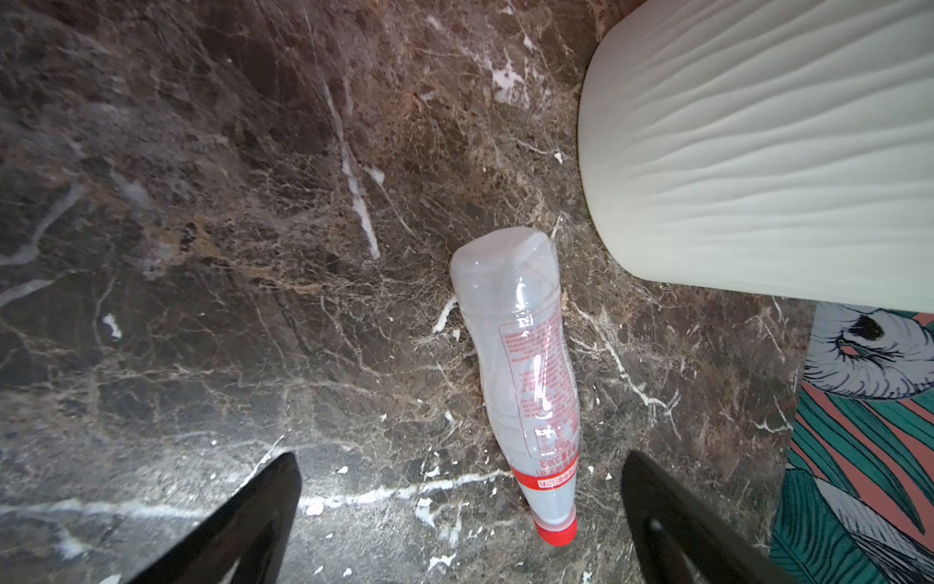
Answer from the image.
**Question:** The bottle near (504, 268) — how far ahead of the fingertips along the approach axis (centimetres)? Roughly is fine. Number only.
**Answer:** 8

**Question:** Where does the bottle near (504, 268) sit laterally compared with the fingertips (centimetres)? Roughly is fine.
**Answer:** right by 2

